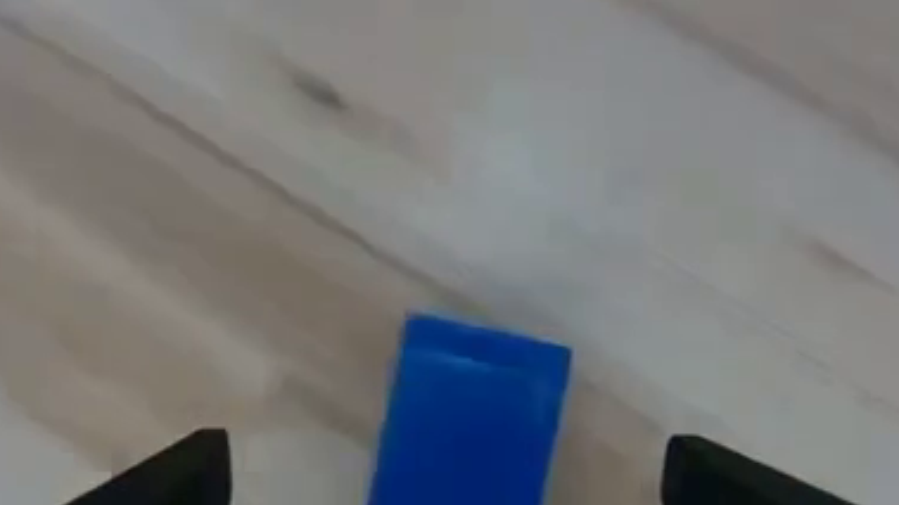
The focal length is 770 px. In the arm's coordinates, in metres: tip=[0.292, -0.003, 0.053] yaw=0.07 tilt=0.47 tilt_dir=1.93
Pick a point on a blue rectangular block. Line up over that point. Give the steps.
Blue rectangular block: pixel (480, 378)
Going straight down, the gripper lands at: (466, 444)
Offset right in the picture: about 0.003 m
Offset up in the picture: about 0.014 m
Picture right, in the arm's axes = (cos(yaw), sin(yaw)) = (cos(0.07), sin(0.07)) = (0.998, 0.070)
Picture up, in the arm's axes = (-sin(yaw), cos(yaw)) = (-0.070, 0.998)
Move = offset right * picture right + offset up * picture up = 0.003 * (0.998, 0.070) + 0.014 * (-0.070, 0.998) = (0.002, 0.014) m
Target = tip + move = (0.292, -0.003) + (0.002, 0.014) = (0.294, 0.011) m
Distance to move = sqrt(0.002^2 + 0.014^2) = 0.014 m
Lined up before the move (within 0.02 m)? 0.014 < 0.02, so yes
